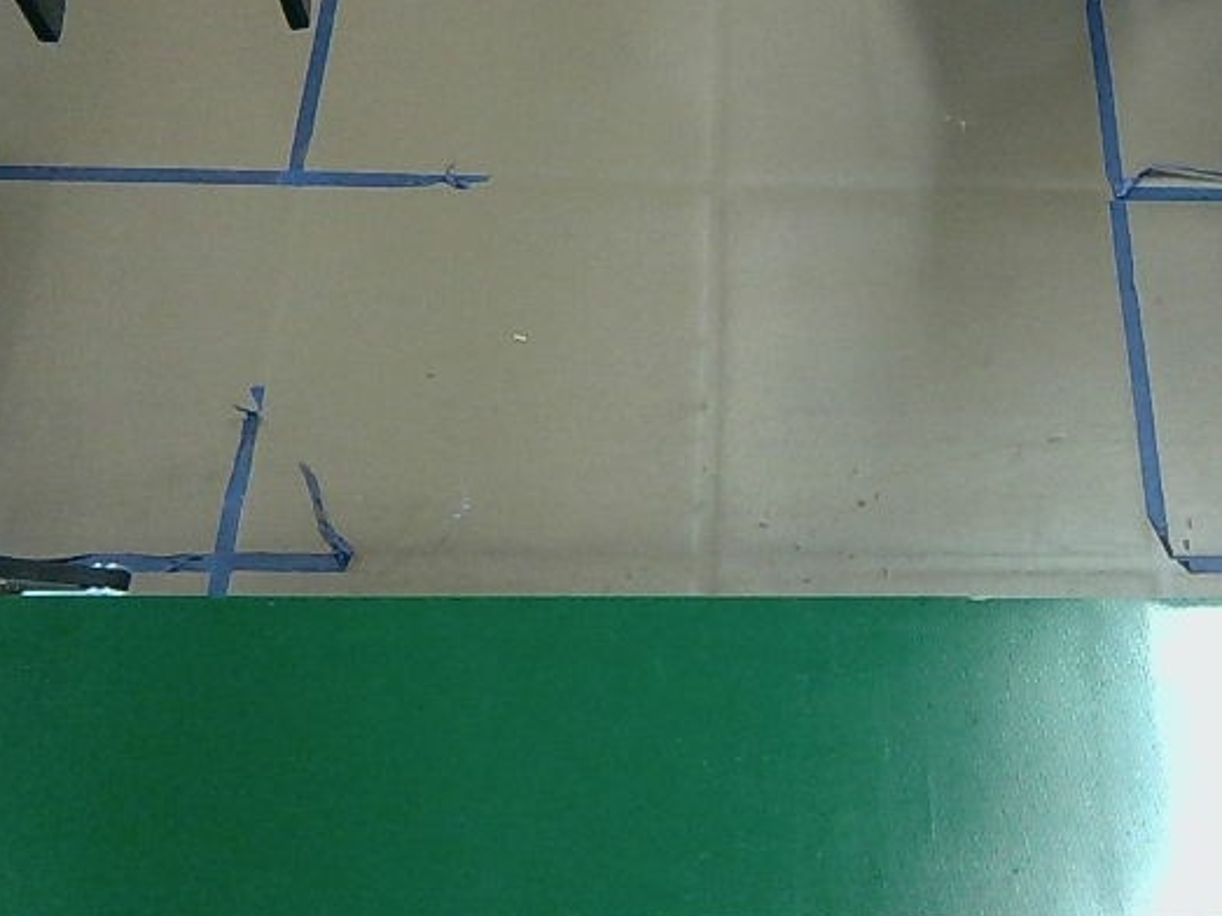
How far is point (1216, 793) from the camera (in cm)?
74.2
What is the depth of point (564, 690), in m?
0.75
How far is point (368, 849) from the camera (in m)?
0.71
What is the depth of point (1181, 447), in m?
0.90
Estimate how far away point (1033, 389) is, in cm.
91.3
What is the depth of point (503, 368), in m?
0.91
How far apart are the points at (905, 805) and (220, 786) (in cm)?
30.3
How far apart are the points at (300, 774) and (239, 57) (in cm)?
47.8
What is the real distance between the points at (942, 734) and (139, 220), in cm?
55.2
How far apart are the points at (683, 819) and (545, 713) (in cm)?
8.0
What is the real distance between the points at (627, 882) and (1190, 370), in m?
0.43
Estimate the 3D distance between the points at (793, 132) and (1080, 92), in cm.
18.5
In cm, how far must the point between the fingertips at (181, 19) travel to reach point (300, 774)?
33.3
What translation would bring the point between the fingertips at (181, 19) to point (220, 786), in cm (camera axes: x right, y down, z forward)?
-2.1, 32.1, 9.5
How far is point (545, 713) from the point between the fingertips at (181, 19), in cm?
34.0
